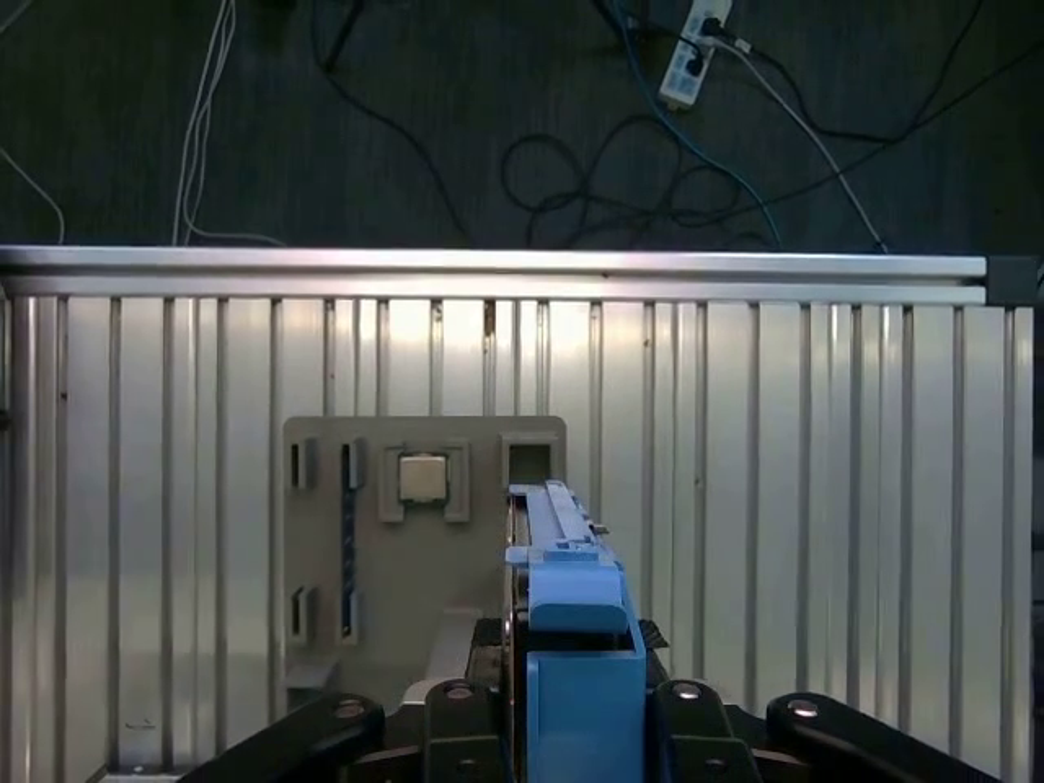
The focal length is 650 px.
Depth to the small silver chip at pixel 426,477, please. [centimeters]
approx. 46.3 cm
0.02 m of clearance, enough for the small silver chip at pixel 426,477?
no
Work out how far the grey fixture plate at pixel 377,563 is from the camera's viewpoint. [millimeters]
approx. 474 mm
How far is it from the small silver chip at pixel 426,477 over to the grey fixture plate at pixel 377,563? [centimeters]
approx. 7.6 cm
